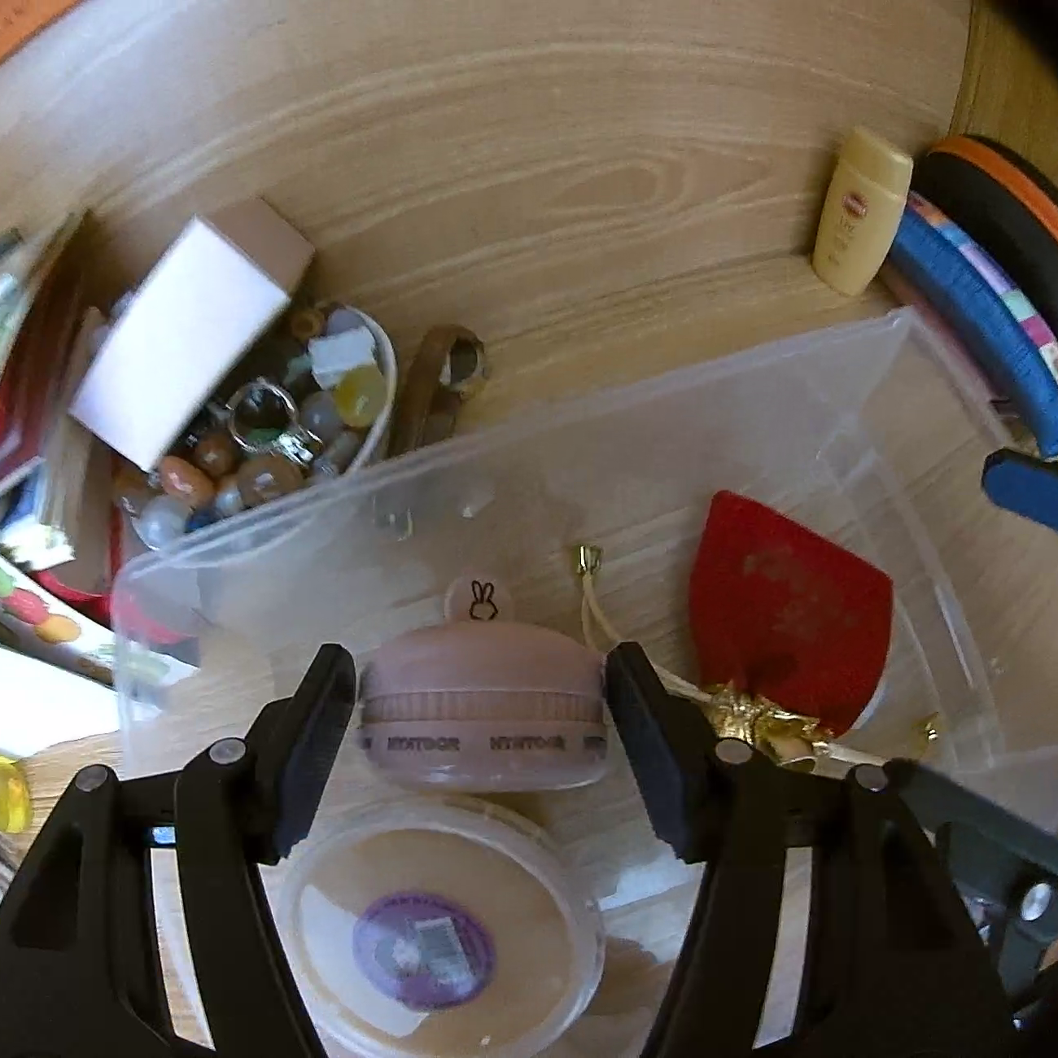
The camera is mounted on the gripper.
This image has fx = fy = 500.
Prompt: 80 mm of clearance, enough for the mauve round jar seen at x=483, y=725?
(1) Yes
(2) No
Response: (1)

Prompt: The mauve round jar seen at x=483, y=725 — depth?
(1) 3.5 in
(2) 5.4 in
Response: (1)

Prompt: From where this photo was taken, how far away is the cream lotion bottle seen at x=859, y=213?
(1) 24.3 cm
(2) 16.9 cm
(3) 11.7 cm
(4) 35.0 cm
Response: (2)

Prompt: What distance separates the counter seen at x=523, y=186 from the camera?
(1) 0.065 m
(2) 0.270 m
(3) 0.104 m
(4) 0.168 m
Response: (4)

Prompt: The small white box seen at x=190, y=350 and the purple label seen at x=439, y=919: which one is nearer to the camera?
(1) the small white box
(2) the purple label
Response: (2)

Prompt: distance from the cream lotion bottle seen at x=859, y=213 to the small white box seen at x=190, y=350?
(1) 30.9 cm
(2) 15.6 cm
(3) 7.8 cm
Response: (1)

